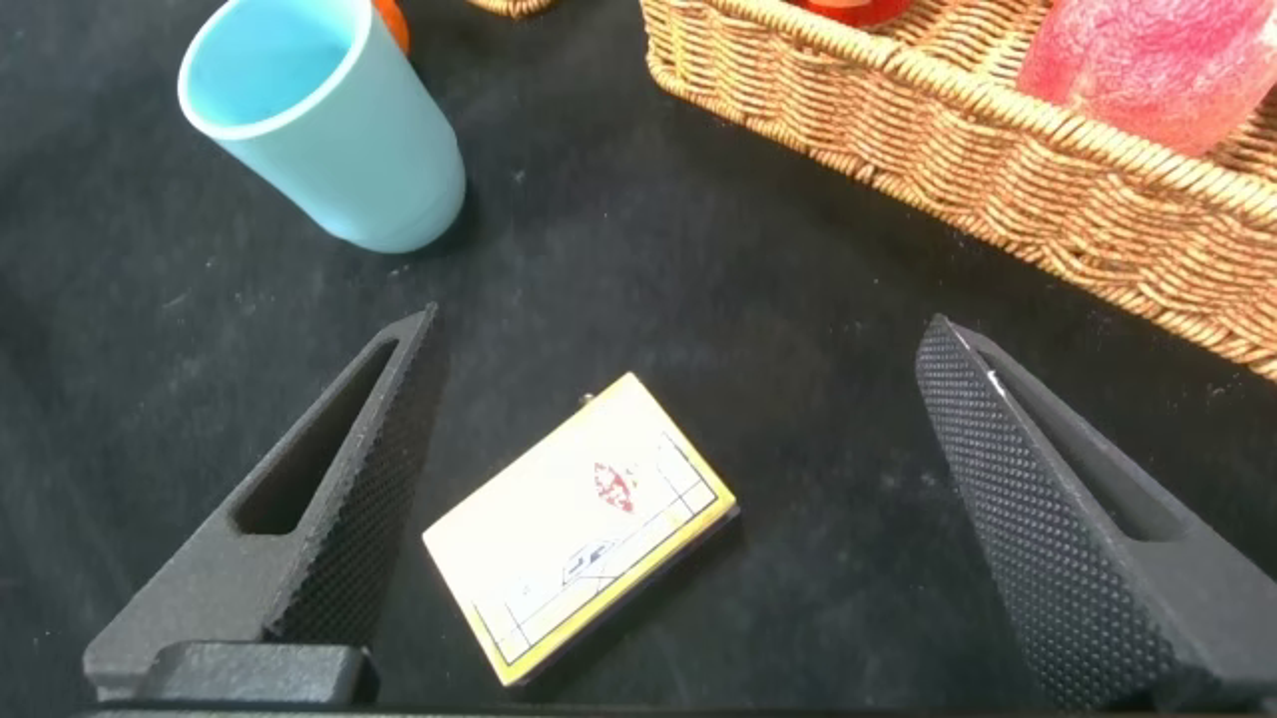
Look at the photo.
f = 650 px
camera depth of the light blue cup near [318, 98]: 21.9 cm
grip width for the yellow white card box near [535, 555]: 6.2 cm
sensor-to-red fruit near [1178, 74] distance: 18.6 cm
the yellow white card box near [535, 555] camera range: 22.3 cm
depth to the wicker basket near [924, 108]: 21.5 cm
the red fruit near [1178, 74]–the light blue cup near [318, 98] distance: 26.8 cm
